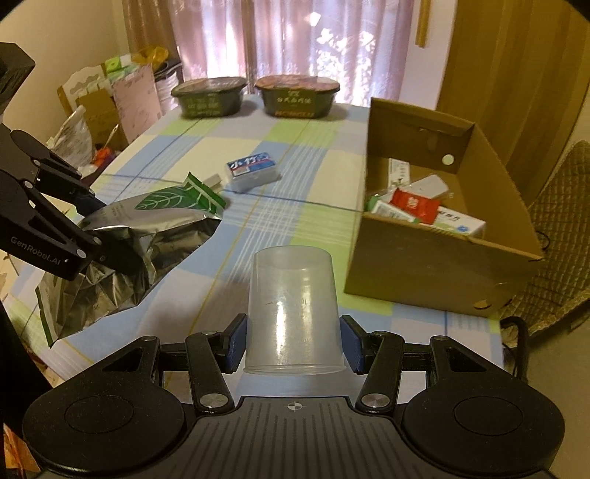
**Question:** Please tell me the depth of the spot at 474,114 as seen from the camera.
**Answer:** Roughly 57.3 cm.

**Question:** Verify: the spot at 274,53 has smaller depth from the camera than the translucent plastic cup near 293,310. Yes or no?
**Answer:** No.

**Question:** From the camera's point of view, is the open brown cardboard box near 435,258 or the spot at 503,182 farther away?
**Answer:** The spot at 503,182.

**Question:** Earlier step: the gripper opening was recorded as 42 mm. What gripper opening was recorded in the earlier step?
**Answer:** The recorded gripper opening was 42 mm.

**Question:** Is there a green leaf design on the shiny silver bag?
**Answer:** Yes, the silver bag has a green leaf design on it.

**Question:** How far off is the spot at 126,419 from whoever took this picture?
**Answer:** Roughly 4.6 cm.

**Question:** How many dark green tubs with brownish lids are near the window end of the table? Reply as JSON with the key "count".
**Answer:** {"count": 2}

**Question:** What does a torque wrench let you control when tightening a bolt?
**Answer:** It lets you control how much torque is applied to the bolt.

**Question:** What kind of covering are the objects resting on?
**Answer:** A checked pastel tablecloth

